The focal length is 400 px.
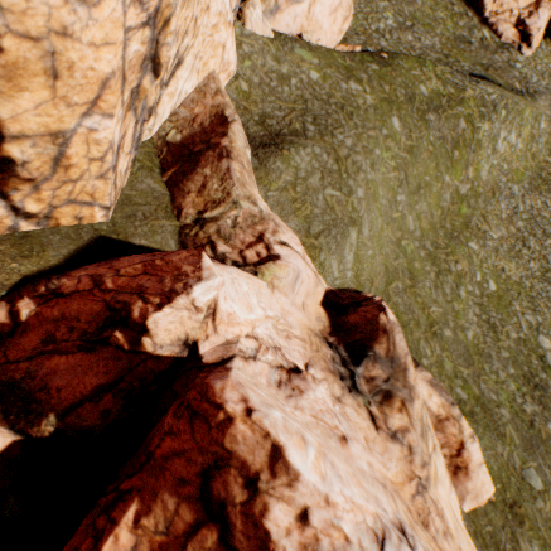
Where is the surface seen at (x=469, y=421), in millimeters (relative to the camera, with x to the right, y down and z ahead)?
(10712, 8286, 23507)

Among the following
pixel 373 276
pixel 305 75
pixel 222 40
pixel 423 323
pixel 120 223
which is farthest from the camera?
pixel 305 75

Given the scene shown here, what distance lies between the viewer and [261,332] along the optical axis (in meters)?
14.2

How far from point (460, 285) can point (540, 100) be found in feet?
130

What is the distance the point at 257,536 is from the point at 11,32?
1218 centimetres

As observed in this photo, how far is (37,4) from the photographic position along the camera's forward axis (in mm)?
8814

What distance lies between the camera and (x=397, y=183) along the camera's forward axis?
95.2ft

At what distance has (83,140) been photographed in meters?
12.6

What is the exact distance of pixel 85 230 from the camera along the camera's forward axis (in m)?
15.3

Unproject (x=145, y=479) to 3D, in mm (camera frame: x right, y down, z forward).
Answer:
(-2921, 4577, 8465)

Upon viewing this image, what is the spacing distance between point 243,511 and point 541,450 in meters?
24.5

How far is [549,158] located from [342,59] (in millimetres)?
32071

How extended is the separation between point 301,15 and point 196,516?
109ft

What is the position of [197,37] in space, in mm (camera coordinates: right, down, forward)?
(-3763, -11027, 19250)

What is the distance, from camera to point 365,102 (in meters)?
29.8

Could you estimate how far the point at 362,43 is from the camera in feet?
152

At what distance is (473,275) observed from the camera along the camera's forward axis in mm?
32944

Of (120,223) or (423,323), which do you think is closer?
(120,223)

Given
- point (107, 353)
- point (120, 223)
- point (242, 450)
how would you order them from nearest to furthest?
1. point (242, 450)
2. point (107, 353)
3. point (120, 223)

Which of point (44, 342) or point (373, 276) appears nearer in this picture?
point (44, 342)

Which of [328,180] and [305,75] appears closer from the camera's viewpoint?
[328,180]

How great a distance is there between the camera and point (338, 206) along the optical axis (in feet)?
76.0

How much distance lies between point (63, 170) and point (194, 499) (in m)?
10.8
